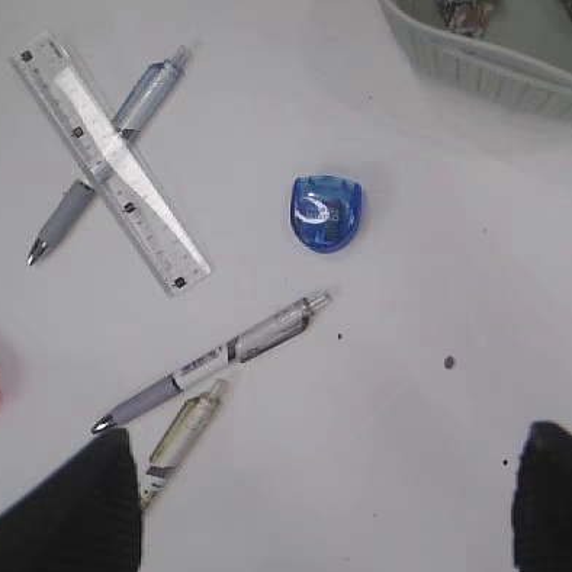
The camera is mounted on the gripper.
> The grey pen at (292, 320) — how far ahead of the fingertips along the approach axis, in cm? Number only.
24.3
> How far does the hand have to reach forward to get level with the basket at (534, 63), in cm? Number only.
19.3
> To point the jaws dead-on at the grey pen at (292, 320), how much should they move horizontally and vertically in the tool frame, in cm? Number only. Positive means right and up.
-1.2, -9.6
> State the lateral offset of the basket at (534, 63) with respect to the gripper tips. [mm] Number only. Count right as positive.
87
